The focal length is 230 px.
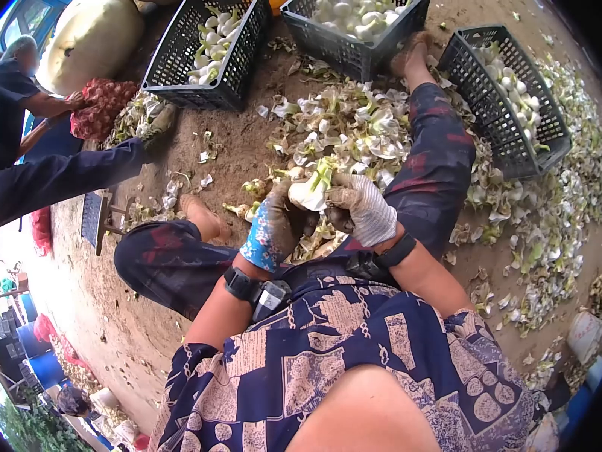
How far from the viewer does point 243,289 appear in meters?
0.307

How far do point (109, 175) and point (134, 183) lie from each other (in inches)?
10.29

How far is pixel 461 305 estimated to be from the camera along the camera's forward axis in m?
0.269

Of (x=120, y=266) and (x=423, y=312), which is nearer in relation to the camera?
(x=423, y=312)

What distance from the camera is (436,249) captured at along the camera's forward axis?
1.358 ft

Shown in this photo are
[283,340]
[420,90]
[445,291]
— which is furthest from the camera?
[420,90]

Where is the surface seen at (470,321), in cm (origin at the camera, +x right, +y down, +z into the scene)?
(23.8, 12.8, 23.6)

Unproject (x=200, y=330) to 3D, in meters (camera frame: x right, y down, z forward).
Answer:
(-0.146, 0.155, 0.293)

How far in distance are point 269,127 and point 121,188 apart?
76.4 cm

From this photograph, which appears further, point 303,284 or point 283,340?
point 303,284

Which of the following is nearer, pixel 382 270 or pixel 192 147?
pixel 382 270

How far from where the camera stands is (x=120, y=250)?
30.5 centimetres

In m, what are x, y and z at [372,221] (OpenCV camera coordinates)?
(0.091, -0.006, 0.286)

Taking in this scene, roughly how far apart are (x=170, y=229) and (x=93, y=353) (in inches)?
78.22

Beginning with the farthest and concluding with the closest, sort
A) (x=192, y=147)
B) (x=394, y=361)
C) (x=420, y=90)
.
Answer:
(x=192, y=147) → (x=420, y=90) → (x=394, y=361)

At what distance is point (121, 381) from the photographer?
1.074 meters

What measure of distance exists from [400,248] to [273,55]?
75.0cm

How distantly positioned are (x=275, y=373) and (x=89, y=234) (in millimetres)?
1057

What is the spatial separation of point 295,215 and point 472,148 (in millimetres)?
367

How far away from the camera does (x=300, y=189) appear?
313mm

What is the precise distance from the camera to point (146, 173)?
2.582ft

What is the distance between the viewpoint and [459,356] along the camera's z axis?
17.0cm

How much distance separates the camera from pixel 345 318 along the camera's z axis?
0.264 m
